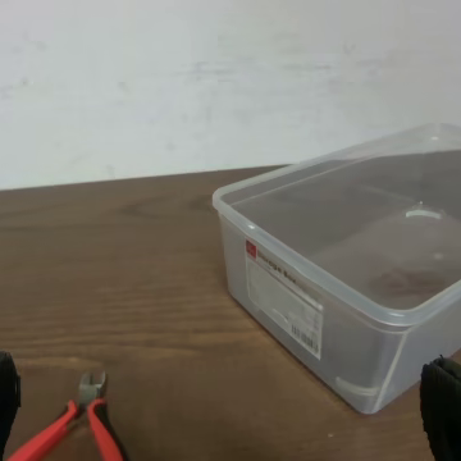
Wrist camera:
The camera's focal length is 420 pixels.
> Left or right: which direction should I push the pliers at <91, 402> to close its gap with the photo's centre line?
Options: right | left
right
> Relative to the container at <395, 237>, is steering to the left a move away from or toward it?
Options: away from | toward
away from
